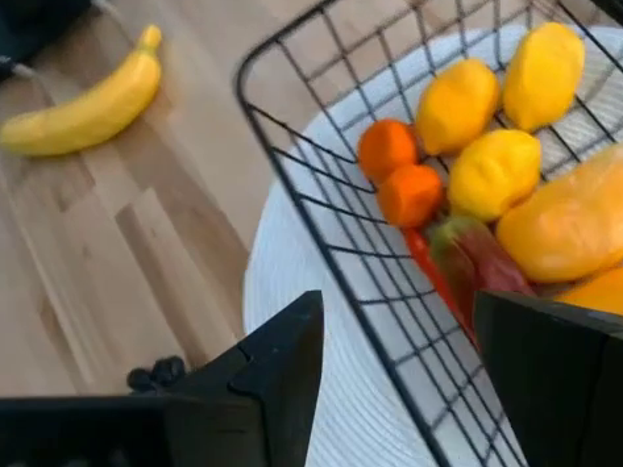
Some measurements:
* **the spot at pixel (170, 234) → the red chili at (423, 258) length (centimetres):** 21.2
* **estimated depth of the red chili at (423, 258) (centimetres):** 27.8
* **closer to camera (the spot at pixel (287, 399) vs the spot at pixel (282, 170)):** spot at pixel (287, 399)
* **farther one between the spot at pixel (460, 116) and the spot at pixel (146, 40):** spot at pixel (146, 40)
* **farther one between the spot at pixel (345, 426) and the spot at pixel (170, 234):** spot at pixel (170, 234)
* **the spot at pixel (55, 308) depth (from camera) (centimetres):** 39.4
